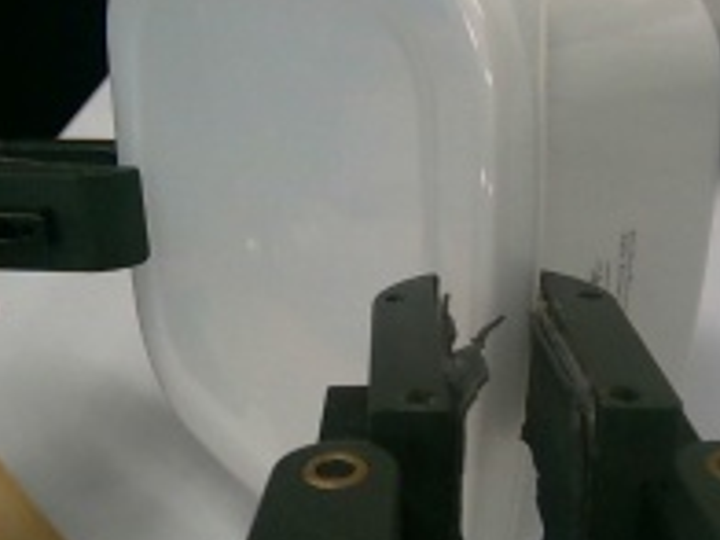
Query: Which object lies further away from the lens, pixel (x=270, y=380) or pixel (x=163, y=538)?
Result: pixel (x=163, y=538)
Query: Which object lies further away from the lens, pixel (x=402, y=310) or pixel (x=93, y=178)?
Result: pixel (x=93, y=178)
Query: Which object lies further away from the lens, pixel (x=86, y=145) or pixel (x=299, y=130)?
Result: pixel (x=86, y=145)
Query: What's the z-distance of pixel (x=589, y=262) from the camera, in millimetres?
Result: 134 millimetres
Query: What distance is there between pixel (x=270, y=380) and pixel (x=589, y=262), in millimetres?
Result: 73 millimetres
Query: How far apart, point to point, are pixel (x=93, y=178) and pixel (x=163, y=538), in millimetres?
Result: 142 millimetres
